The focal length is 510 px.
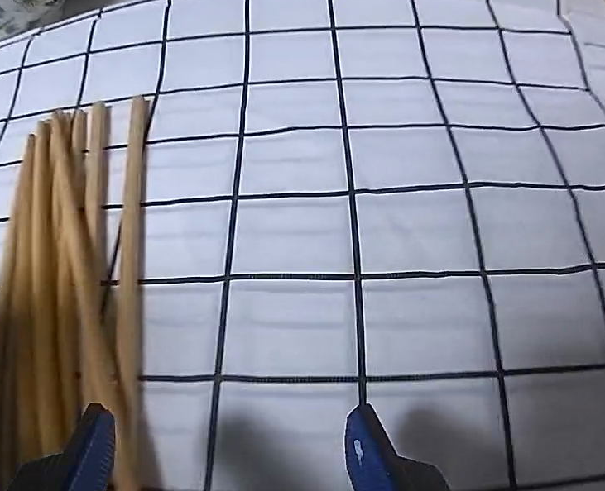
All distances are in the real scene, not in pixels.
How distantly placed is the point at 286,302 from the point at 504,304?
0.078 meters

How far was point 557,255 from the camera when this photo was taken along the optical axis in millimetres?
179

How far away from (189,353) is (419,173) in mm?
116

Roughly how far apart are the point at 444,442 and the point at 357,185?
0.106 metres

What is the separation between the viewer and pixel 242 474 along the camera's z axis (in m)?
0.142

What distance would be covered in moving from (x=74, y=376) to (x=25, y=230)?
0.259ft

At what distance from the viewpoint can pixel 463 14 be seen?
0.857 ft

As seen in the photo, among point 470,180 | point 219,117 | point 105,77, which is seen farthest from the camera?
point 105,77

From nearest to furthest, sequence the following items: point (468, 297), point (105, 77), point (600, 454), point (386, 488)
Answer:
point (386, 488)
point (600, 454)
point (468, 297)
point (105, 77)

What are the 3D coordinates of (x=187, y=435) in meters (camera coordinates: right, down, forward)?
(-0.035, 0.060, 0.150)

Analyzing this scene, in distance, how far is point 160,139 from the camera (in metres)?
0.232

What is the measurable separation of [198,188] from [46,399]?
0.105 metres

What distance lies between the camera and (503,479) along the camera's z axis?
13.6cm

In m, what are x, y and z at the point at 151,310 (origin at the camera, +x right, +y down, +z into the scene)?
(-0.054, 0.023, 0.177)

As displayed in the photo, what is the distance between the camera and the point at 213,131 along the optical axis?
23.1 centimetres

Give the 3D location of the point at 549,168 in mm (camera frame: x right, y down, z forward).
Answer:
(109, -36, 203)

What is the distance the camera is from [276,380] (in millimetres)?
160

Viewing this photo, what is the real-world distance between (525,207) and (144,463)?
17.0 cm

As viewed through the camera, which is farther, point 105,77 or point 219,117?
point 105,77

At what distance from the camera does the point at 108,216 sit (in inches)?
8.08

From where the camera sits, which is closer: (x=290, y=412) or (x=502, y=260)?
(x=290, y=412)

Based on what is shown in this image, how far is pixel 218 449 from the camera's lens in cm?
14.7

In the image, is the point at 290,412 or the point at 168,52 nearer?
the point at 290,412
